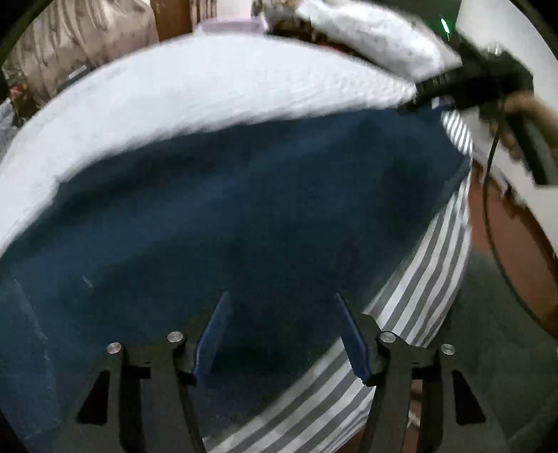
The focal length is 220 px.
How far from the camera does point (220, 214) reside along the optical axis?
0.553 feet

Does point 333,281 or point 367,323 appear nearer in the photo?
point 367,323

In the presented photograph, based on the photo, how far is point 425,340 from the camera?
143 mm

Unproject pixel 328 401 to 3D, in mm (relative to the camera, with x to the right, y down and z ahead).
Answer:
(34, 121, 112)

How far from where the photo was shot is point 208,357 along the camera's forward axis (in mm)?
73

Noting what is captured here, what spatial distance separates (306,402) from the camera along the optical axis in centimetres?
11.1

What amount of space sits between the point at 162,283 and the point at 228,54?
636 millimetres

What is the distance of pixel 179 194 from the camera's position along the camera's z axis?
0.566 feet

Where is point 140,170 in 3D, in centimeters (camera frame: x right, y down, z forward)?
(-13.7, -5.7, 18.0)

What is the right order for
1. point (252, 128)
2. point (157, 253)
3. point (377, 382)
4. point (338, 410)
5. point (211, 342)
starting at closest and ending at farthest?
1. point (377, 382)
2. point (211, 342)
3. point (338, 410)
4. point (157, 253)
5. point (252, 128)

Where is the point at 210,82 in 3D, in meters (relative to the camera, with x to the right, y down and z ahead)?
(-0.124, -0.264, 0.322)

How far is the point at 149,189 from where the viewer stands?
172 millimetres

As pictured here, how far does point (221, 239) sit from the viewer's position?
15.8 centimetres

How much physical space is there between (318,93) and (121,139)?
1.019 feet

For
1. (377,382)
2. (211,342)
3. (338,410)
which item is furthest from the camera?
(338,410)

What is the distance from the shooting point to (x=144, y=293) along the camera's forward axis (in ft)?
0.420

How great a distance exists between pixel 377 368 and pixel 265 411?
0.312ft

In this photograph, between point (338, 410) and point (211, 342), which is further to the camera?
point (338, 410)

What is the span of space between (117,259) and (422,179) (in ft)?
1.100

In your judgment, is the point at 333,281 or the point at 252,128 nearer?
the point at 333,281

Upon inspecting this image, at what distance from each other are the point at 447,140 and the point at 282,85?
334 millimetres

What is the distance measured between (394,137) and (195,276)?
0.996 ft

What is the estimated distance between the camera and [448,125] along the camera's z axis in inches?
14.57
